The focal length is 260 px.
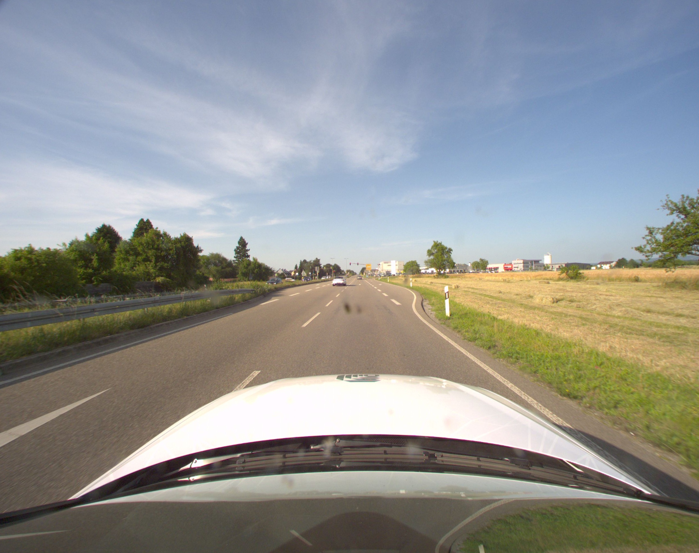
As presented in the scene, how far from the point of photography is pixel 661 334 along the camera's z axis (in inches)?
282

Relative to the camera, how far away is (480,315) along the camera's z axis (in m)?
9.81

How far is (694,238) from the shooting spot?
48.9ft

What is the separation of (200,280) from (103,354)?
170ft

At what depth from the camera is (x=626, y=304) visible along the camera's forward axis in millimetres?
11515

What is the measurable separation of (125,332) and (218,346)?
2.83 meters

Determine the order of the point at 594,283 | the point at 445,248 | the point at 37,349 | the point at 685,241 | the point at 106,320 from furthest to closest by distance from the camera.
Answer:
1. the point at 445,248
2. the point at 594,283
3. the point at 685,241
4. the point at 106,320
5. the point at 37,349

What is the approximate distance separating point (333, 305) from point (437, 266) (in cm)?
5697

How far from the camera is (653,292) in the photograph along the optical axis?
54.4ft

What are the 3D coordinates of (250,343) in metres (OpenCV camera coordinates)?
(-2.34, 1.52, 5.88)

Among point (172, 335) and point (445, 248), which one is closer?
point (172, 335)

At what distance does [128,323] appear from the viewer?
265 inches

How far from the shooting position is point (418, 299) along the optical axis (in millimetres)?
16704

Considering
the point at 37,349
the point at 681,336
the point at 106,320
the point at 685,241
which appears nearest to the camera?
the point at 37,349

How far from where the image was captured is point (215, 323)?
851cm

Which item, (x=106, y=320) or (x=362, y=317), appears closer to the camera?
(x=106, y=320)

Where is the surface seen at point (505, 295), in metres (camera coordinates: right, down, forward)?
(10.64, 1.45, 18.44)

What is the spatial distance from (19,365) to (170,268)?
4096 cm

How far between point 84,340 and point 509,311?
13.9 meters

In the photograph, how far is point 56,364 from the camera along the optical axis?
15.3 ft

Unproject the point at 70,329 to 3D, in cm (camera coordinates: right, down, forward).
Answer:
(-606, 115, 558)

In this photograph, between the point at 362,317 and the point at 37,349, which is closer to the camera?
the point at 37,349

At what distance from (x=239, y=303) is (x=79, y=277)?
26.2 metres
